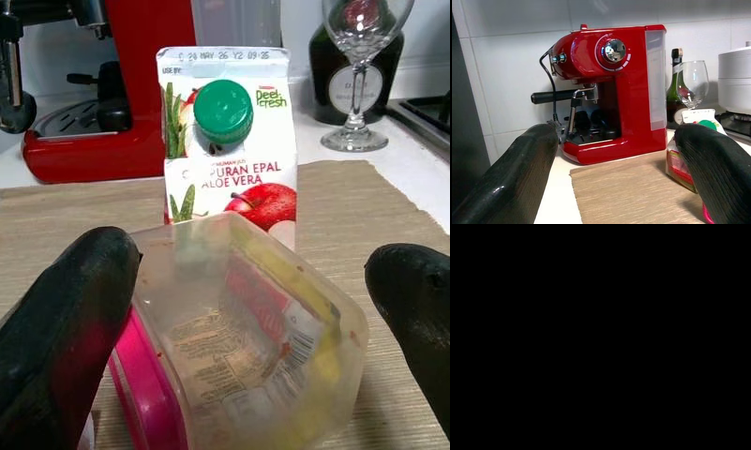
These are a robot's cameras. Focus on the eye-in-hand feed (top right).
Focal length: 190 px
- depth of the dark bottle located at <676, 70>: 22.6 in
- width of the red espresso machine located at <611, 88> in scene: 12.3 in
